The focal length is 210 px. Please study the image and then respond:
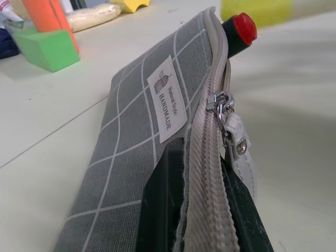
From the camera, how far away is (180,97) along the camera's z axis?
0.391 feet

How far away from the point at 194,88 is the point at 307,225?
3.68 inches

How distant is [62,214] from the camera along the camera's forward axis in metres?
0.129

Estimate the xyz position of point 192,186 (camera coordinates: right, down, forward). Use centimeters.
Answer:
(0.8, 1.8, 6.2)

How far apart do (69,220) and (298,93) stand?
0.215 meters

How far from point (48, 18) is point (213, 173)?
0.371m

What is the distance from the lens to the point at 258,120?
17.2 centimetres

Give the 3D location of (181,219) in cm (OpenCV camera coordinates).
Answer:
(0.4, 2.7, 6.0)

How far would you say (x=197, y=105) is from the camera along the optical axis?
0.083 m

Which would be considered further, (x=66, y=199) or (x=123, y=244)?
(x=66, y=199)

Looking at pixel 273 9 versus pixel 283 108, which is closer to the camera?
pixel 273 9

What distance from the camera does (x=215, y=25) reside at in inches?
4.65

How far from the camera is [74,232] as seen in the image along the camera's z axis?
117 millimetres

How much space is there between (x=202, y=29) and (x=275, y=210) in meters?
0.113

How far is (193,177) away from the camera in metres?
0.064

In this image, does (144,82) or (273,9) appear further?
(144,82)

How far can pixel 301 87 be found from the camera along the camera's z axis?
0.200m

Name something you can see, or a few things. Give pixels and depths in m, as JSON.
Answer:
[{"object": "red marker", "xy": [240, 31], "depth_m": 0.110}]
